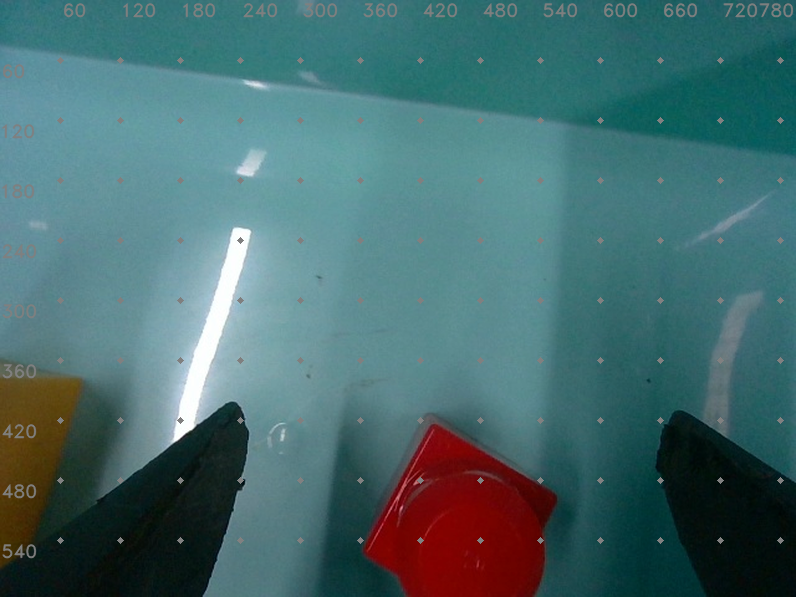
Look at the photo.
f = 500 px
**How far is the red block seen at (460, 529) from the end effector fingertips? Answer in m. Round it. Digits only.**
0.02

